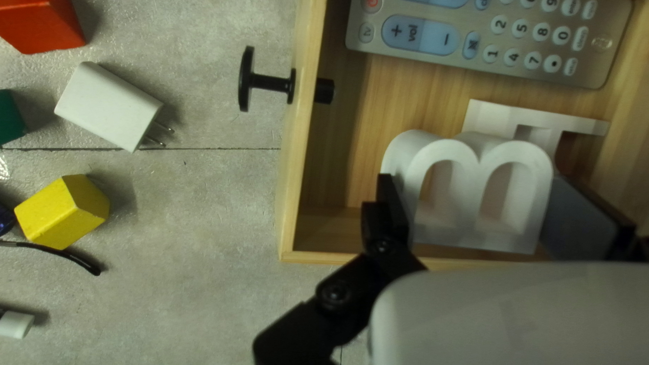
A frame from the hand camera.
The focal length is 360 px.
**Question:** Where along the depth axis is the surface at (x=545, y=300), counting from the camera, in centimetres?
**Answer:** Roughly 7.3 cm

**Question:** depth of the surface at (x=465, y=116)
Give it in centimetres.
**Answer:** Roughly 22.5 cm

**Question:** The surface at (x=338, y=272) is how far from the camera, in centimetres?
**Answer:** Roughly 11.0 cm

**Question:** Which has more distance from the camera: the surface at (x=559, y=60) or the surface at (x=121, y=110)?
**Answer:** The surface at (x=121, y=110)

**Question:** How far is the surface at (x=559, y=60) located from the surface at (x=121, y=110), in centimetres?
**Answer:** Roughly 26.8 cm

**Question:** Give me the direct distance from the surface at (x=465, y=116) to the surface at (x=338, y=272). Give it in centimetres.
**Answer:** Roughly 15.8 cm

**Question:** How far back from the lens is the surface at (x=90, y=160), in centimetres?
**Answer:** Roughly 26.9 cm

